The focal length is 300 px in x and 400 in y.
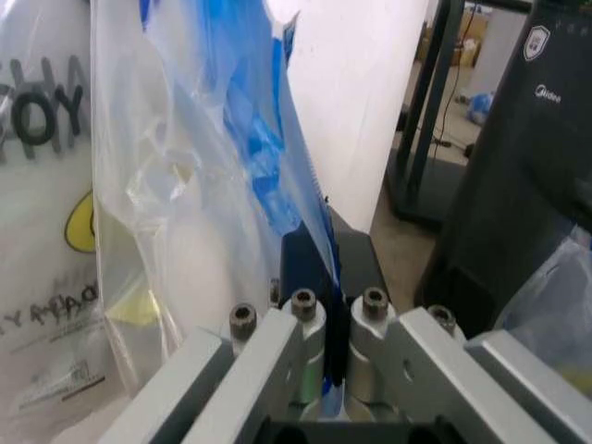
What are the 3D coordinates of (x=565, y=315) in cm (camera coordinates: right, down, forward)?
(50.9, 13.2, 56.3)

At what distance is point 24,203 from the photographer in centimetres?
23.4

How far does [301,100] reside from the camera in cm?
43.1

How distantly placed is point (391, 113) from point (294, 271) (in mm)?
547

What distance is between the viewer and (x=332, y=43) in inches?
16.73

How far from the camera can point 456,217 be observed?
0.717m

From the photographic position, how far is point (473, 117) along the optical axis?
2.100 m

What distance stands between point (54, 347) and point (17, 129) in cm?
16.3

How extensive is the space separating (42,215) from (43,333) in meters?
0.092

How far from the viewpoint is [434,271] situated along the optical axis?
2.522 feet

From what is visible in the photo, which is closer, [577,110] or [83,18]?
[83,18]

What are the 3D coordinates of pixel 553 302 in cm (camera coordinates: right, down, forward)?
(50.0, 11.7, 57.8)

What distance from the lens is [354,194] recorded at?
2.026ft

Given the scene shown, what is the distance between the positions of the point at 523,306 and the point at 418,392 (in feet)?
2.297

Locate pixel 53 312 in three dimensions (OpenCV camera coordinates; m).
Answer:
(-0.226, 0.063, 0.280)

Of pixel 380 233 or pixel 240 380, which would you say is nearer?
pixel 240 380

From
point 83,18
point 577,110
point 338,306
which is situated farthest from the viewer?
point 577,110

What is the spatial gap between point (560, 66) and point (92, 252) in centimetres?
75.8

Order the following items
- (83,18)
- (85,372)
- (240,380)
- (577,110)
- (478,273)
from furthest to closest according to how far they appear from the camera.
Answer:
(478,273) > (577,110) > (85,372) > (83,18) > (240,380)

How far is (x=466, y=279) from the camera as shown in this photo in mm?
699

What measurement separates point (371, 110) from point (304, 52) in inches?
7.53

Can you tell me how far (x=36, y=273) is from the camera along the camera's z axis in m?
0.258

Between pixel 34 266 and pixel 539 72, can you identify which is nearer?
pixel 34 266
